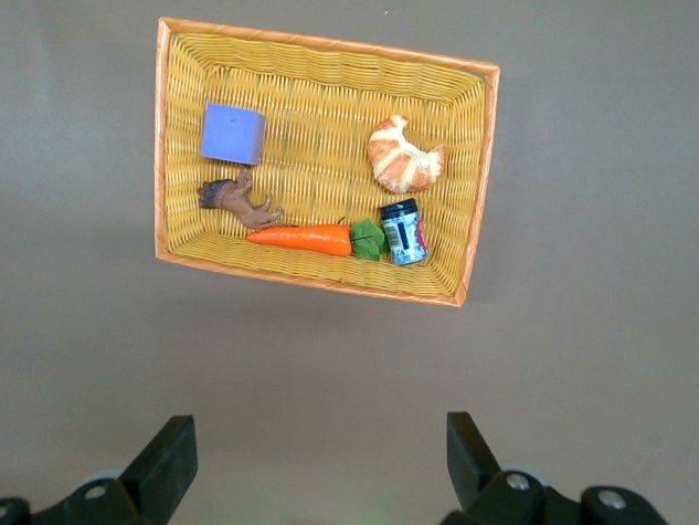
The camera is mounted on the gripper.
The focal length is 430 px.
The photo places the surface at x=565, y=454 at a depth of 62.3 cm.
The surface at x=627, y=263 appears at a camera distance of 56.8 cm.
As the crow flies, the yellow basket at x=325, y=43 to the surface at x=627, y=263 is 48.0 cm.
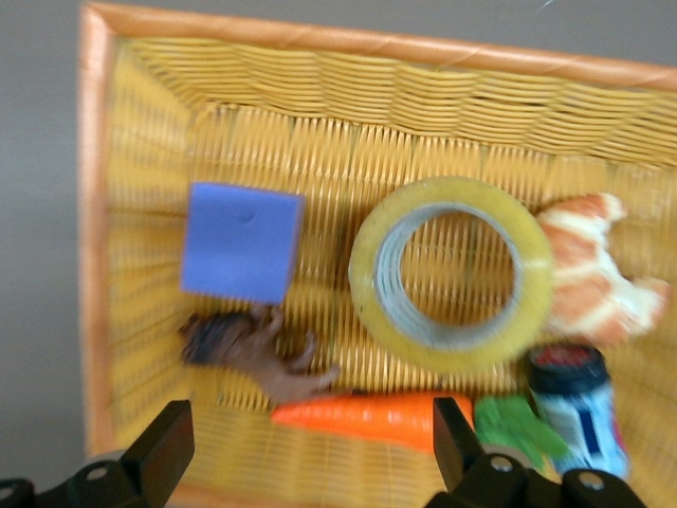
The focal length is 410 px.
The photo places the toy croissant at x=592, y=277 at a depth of 24.9 cm.
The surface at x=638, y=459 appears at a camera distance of 27.6 cm.
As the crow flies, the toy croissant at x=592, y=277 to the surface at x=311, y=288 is 18.3 cm.
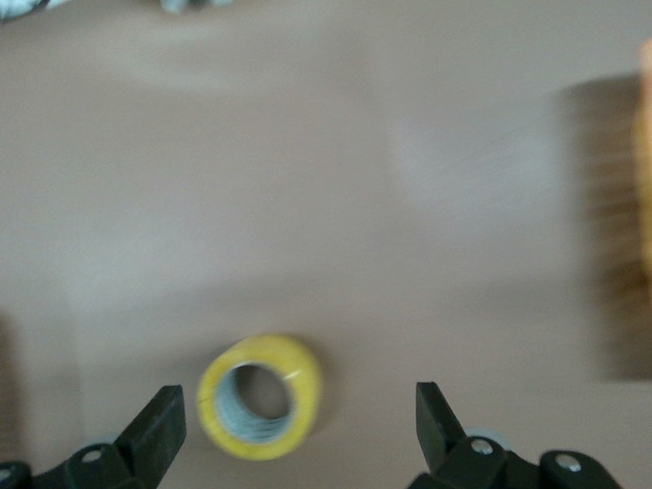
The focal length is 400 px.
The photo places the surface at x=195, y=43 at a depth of 41.7 cm.
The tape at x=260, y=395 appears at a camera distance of 41.2 cm.
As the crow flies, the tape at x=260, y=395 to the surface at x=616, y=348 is 35.1 cm.
